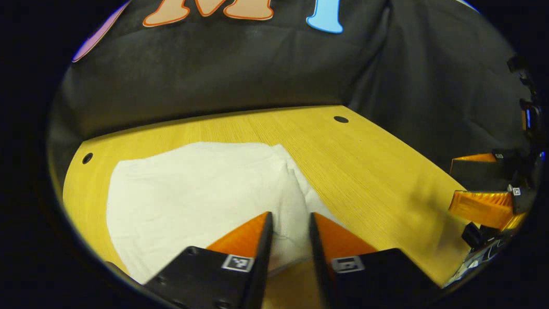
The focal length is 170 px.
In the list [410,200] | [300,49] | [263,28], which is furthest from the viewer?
[300,49]

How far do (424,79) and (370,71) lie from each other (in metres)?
0.257

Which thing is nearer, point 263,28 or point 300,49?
point 263,28

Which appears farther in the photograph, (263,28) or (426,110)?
(426,110)

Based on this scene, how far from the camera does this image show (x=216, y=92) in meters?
0.446

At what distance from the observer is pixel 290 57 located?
431 mm

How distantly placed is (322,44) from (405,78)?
391mm

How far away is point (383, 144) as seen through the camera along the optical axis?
42.6cm

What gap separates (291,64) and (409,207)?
54.5cm

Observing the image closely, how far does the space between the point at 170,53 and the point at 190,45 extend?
0.059m

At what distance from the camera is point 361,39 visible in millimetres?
432

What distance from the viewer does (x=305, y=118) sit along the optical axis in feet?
1.675

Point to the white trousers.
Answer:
[196,190]

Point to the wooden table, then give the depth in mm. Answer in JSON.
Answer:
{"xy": [379, 164], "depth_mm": 346}

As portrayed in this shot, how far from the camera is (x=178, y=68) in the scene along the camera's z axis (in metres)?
0.341

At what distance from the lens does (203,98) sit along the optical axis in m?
0.441

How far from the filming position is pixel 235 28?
1.000 ft

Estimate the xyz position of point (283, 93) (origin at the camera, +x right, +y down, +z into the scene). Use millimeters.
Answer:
(26, -232, 527)

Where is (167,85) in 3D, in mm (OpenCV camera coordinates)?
(-312, -211, 362)
